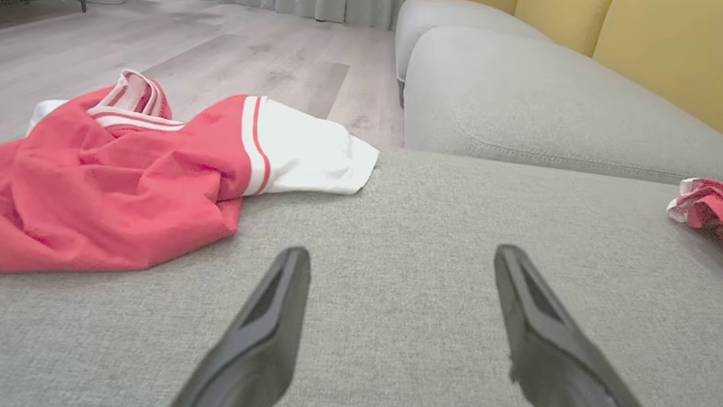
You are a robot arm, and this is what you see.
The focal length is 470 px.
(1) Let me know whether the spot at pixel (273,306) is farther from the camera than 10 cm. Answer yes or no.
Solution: No.
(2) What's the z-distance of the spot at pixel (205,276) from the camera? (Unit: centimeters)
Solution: 25.5 cm.
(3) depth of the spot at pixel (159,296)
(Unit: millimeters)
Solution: 239 mm.
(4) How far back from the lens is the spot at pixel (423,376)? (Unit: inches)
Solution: 8.3 in.
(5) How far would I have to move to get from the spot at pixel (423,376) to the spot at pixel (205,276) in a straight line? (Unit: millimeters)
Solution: 125 mm.
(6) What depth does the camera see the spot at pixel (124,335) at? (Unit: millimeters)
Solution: 216 mm.
